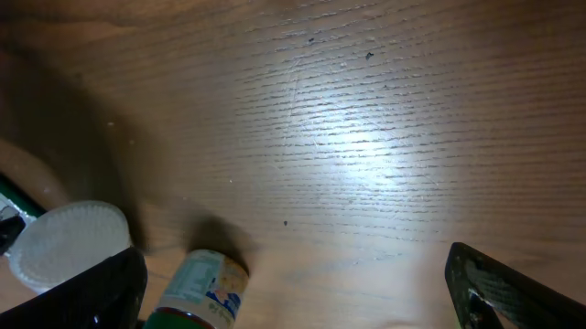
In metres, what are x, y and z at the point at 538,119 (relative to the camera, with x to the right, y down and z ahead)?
(0.115, -0.020, 0.136)

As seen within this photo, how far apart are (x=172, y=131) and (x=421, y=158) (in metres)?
0.155

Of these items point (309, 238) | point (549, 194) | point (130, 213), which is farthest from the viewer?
point (130, 213)

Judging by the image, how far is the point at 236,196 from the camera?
0.219 meters

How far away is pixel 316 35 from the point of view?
139mm

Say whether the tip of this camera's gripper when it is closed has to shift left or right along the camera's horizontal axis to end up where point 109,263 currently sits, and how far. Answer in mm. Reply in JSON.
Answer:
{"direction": "left", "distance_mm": 49}

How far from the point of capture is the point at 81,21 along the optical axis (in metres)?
0.164

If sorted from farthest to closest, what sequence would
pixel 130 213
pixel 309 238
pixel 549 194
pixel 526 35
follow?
pixel 130 213 > pixel 309 238 > pixel 549 194 > pixel 526 35

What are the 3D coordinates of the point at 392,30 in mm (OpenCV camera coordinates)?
(45, -58, 130)

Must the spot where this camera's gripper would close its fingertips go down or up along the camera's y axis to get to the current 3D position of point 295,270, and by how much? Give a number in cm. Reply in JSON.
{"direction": "down", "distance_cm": 5.8}

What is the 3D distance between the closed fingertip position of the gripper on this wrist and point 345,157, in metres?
0.095

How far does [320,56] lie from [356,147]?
0.055 metres

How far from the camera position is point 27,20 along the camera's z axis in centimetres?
17.3

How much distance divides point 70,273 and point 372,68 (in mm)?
251

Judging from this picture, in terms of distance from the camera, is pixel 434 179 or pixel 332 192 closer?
pixel 434 179

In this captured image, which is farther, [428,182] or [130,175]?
[130,175]

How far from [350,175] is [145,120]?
13.9 centimetres

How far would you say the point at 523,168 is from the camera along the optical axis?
0.500ft

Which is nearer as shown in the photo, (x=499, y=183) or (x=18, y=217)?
(x=499, y=183)

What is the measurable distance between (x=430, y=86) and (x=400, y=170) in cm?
5.1

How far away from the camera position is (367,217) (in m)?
0.199

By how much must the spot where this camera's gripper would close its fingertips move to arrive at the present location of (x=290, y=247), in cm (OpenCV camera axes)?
(0.0, 3.3, 14.5)

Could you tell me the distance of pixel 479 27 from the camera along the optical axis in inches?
4.77

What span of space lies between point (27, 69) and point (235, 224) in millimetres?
178

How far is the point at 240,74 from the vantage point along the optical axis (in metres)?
0.160

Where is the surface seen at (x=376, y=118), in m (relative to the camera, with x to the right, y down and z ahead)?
(0.045, -0.024, 0.156)

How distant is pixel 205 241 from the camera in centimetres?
26.6
